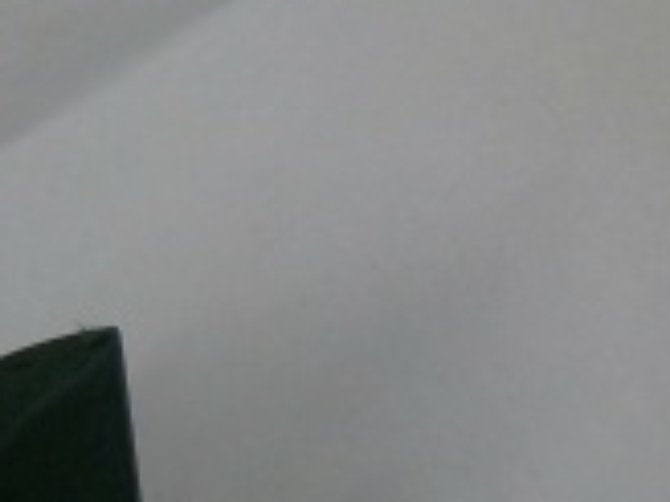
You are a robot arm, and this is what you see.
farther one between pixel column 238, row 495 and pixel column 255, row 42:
pixel column 255, row 42
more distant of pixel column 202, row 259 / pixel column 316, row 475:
pixel column 202, row 259
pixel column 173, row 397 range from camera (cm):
14.4
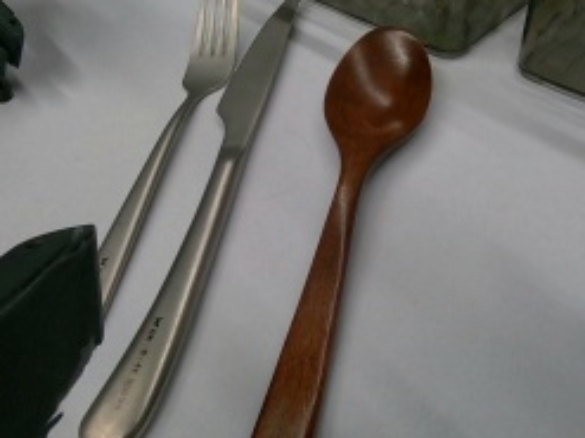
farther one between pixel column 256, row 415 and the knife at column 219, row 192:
knife at column 219, row 192
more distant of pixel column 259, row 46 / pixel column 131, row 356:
pixel column 259, row 46
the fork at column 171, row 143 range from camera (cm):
21.5
